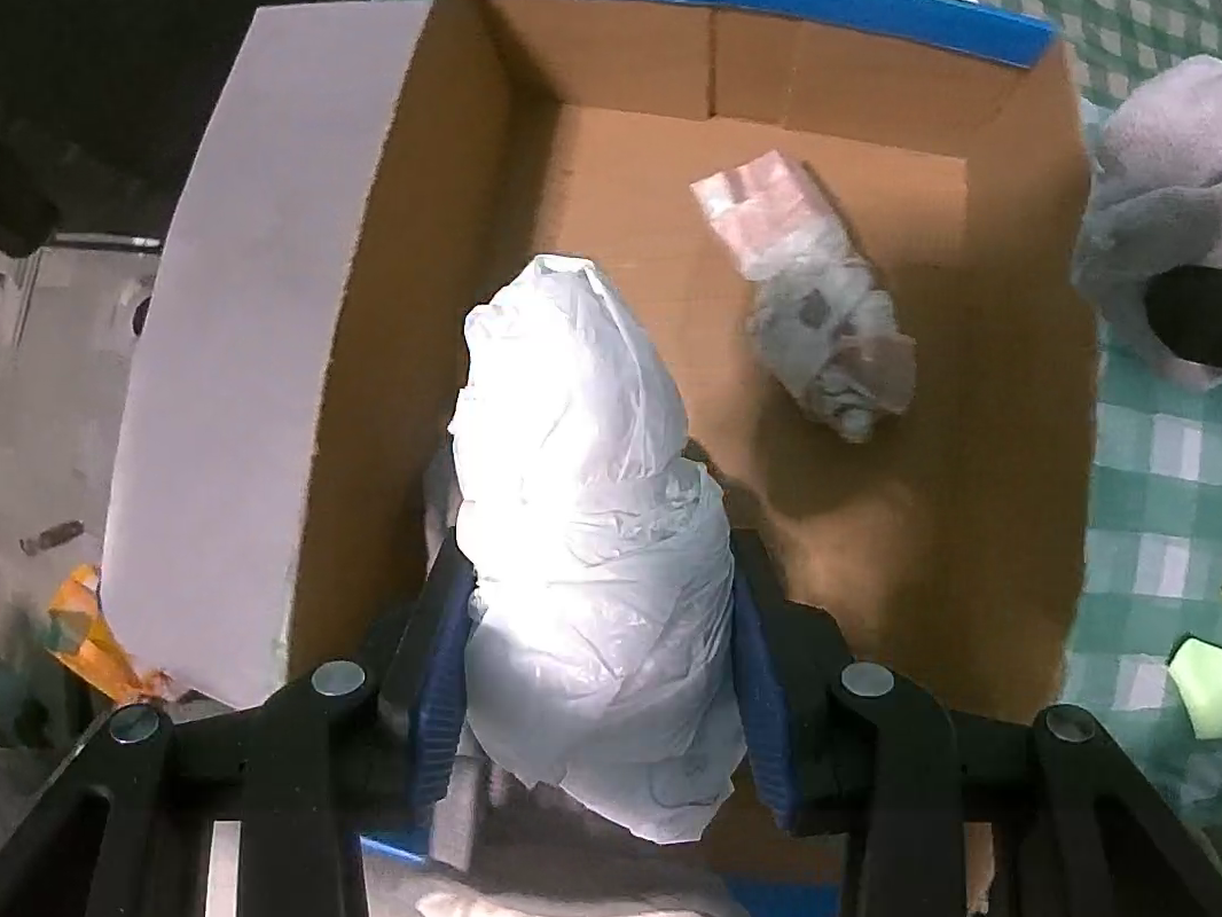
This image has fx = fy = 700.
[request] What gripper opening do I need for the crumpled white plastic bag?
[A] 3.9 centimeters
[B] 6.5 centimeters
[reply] A
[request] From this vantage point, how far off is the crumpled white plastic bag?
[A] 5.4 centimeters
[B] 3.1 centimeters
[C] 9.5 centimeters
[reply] C
